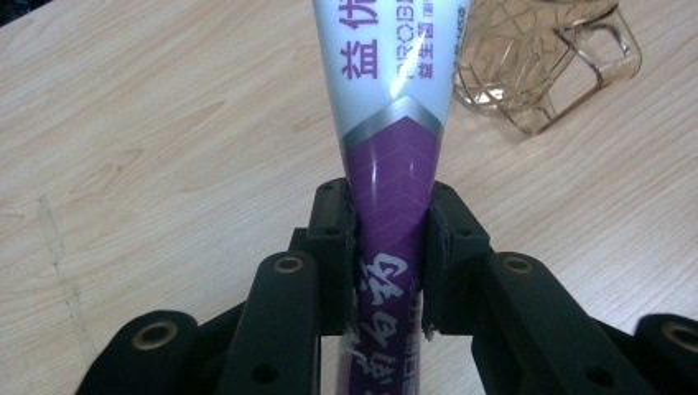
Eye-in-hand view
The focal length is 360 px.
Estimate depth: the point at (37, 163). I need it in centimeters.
approximately 27.6 centimetres
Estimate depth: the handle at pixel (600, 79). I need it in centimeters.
approximately 16.1 centimetres
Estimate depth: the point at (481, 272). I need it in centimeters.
approximately 7.6 centimetres
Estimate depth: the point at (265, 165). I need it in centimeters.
approximately 25.5 centimetres
